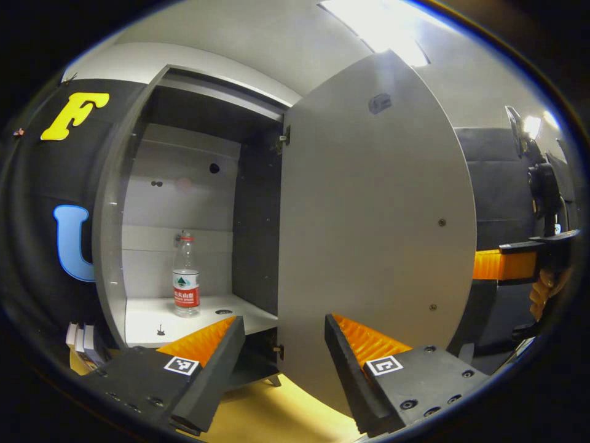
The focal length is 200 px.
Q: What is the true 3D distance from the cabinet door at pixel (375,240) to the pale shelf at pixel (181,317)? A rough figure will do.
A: 449 millimetres.
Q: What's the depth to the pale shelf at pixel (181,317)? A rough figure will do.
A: 353 millimetres.
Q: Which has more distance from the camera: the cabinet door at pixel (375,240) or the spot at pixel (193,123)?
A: The spot at pixel (193,123).
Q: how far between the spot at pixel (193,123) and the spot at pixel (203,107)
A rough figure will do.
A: 122 millimetres.
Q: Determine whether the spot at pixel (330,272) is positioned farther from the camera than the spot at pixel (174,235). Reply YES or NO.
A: NO.
